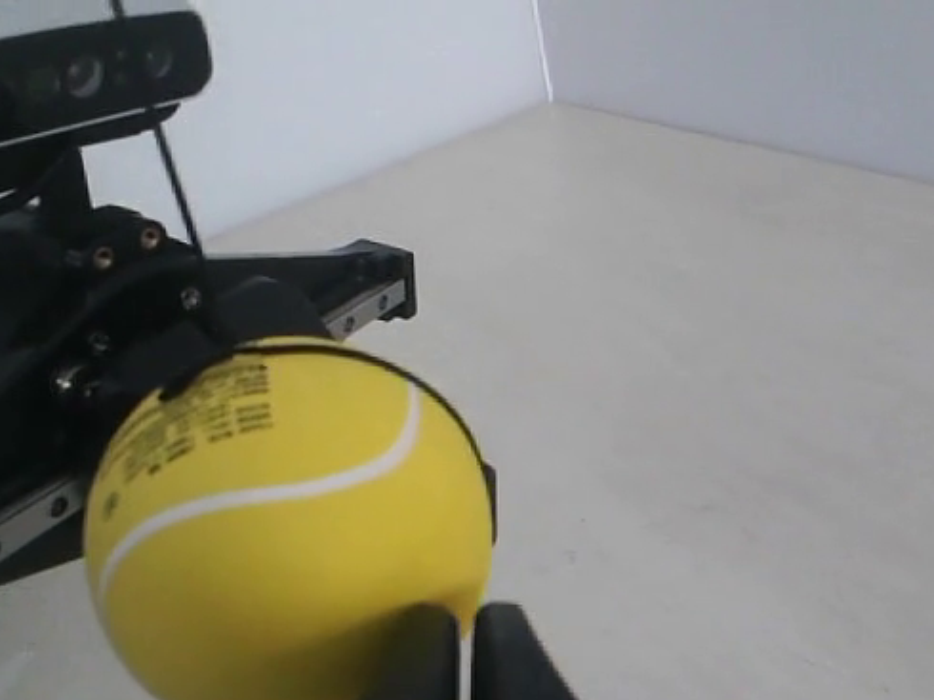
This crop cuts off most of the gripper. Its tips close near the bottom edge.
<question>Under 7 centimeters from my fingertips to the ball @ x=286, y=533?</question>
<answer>Yes.</answer>
